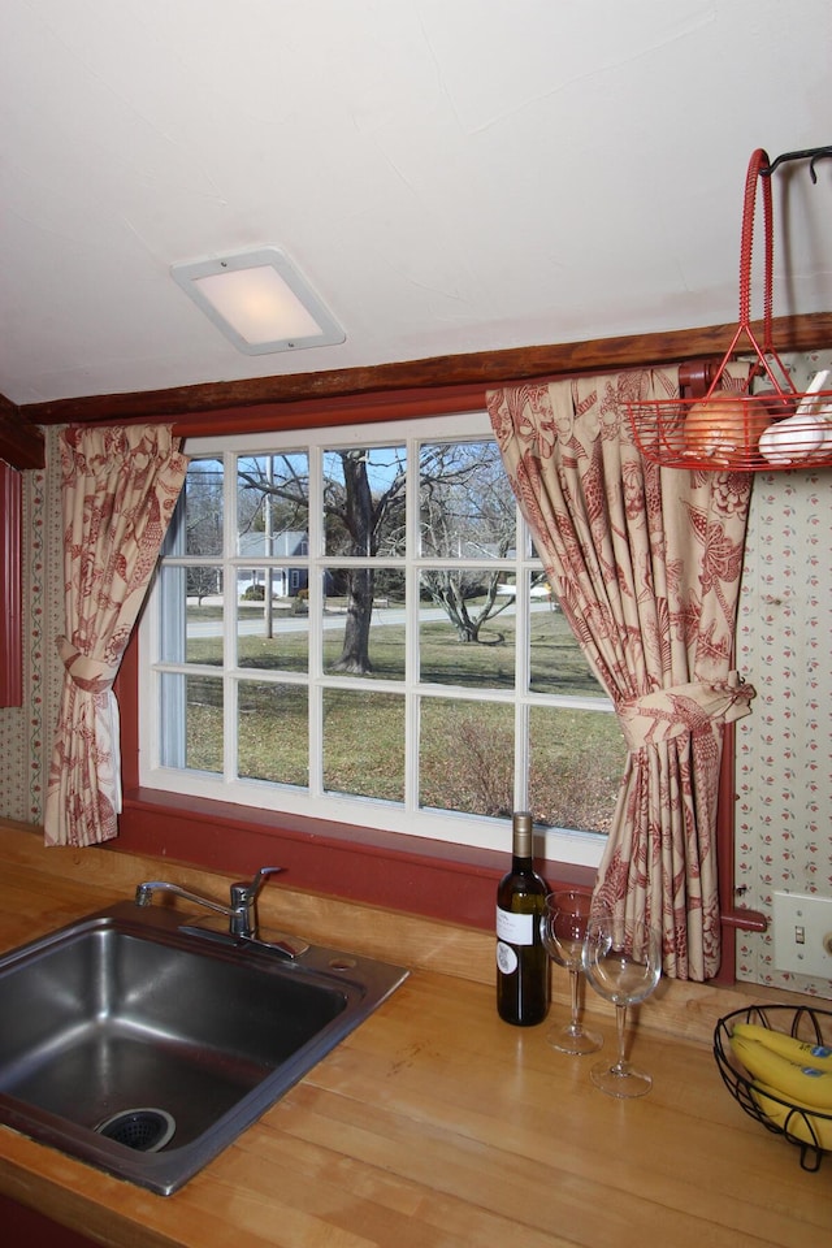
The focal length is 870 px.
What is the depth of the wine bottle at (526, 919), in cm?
146.6
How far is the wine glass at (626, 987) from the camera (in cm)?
133.2
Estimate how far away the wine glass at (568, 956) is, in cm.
139.8
